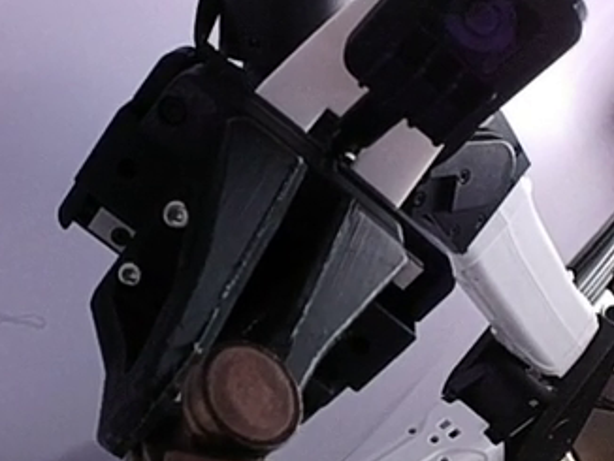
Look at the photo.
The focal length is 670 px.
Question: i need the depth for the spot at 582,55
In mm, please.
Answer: It's 673 mm away.

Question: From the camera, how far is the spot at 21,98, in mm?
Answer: 458 mm from the camera.

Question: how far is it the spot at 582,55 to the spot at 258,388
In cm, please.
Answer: About 69.3 cm, straight-line.

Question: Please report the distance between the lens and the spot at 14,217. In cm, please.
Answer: About 47.7 cm.

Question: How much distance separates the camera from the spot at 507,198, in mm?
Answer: Around 315 mm.

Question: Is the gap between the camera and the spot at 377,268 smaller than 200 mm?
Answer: yep

